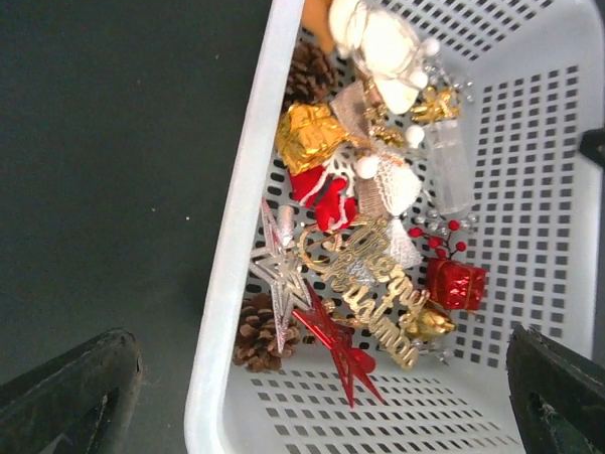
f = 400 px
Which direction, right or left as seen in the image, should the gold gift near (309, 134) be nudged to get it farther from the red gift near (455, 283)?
left
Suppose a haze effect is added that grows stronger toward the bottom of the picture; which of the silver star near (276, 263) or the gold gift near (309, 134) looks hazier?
the silver star
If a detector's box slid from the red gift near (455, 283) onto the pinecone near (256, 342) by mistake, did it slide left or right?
left
